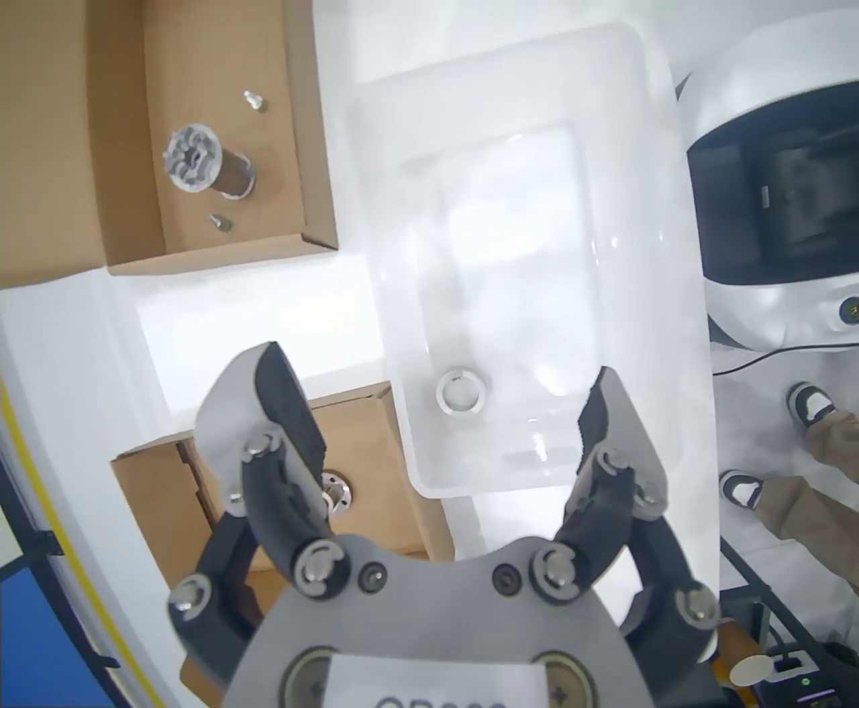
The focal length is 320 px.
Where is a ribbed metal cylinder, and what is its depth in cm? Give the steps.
Pixel: (200, 161)
Opposite edges: (188, 192), (223, 148)
Span in pixels = sqrt((223 - 188)^2 + (192 - 148)^2) = 56 px
True span: about 5.0 cm
Depth = focal length * true span / span in pixels = 320 * 5.0 / 56 = 28.6 cm
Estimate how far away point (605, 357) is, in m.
0.303
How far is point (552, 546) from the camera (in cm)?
6.2
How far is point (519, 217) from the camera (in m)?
0.294
